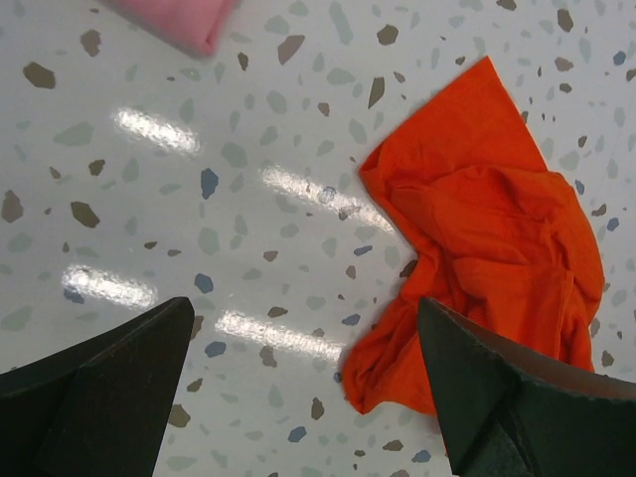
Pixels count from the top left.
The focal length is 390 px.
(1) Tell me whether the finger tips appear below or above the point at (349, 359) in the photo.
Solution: The finger tips appear above the point at (349, 359) in the photo.
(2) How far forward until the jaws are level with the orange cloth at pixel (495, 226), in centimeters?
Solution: It's 14.7 cm.
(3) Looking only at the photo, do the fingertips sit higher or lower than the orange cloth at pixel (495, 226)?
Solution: In the photo, the fingertips appear lower than the orange cloth at pixel (495, 226).
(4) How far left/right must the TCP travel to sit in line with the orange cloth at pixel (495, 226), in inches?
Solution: About 6.1 in to the right, I think.
